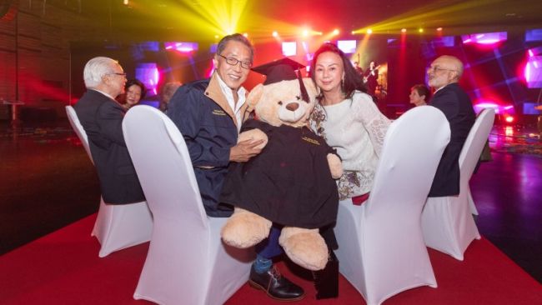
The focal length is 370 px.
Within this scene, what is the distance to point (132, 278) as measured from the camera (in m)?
2.25

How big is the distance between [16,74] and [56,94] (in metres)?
1.86

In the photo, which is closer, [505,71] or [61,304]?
[61,304]

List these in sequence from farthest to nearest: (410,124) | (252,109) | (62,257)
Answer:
(62,257) → (252,109) → (410,124)

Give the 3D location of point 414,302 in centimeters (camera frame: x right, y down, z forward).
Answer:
(77, 80, 198)

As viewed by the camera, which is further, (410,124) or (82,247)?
(82,247)

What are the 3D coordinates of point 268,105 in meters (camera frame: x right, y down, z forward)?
(-0.02, -0.25, 1.95)

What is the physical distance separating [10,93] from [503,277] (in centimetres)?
1506

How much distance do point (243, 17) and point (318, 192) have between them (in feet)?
36.6

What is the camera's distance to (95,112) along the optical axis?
262 centimetres

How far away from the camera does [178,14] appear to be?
12281 millimetres

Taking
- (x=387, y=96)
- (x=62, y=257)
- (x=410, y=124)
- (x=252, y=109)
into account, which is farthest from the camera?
(x=387, y=96)

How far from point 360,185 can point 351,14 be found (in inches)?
416

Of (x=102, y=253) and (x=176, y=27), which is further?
(x=176, y=27)

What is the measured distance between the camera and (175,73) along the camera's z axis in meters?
15.1

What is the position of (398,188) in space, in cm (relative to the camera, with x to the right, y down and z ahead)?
(65, 18, 188)

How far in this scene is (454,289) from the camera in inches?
82.7

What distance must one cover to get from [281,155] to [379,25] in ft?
41.7

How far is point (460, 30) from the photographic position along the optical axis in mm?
14078

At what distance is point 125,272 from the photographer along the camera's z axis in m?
2.33

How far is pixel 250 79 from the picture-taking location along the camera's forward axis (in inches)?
566

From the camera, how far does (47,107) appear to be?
14.4m

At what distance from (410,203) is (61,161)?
6.30 metres
